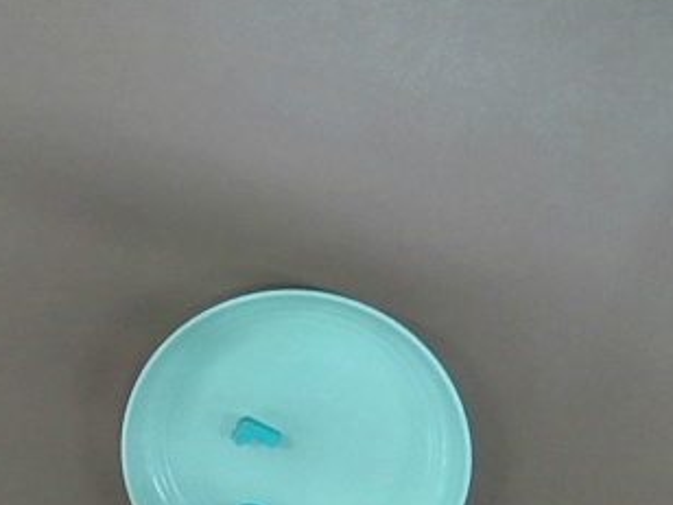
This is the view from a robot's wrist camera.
Can you tell how far the green plate near (x=175, y=398) is from the camera? Round it. Don't use digits.
Forty-nine centimetres.
Give me the depth of the point at (x=542, y=418). Round it. Don't use digits.
Fifty centimetres.
How far is the green plate near (x=175, y=398) to the point at (x=418, y=7)? Round it. Don't use digits.
Twenty-six centimetres.
What distance separates the point at (x=418, y=7) from the camera? Round it. Don't use digits.
Forty-six centimetres.
Give me the range from the camera to the point at (x=175, y=267). Round it. Don't use digits.
Forty-eight centimetres.
Estimate the true distance between the point at (x=453, y=256) and the point at (x=582, y=169). Round it. Don't use digits.
Eight centimetres.
Estimate depth: the point at (x=64, y=304). Round it. Don't use digits.
Forty-nine centimetres.
